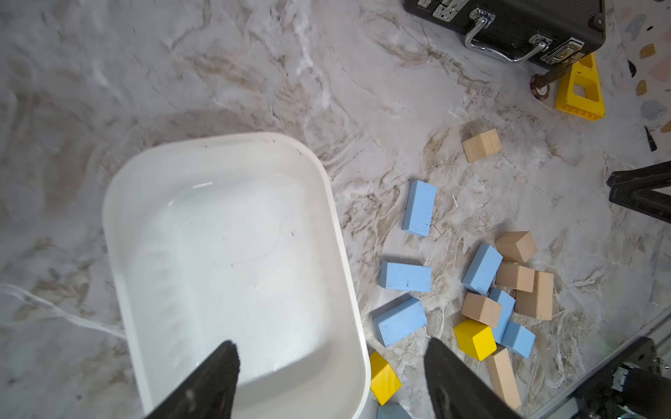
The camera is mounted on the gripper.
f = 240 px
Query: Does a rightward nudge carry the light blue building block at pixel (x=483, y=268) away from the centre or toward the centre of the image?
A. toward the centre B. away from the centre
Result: B. away from the centre
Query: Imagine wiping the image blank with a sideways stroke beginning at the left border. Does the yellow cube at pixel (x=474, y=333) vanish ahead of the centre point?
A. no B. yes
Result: A. no
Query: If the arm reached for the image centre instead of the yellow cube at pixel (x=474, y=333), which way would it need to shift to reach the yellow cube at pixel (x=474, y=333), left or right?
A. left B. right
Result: B. right
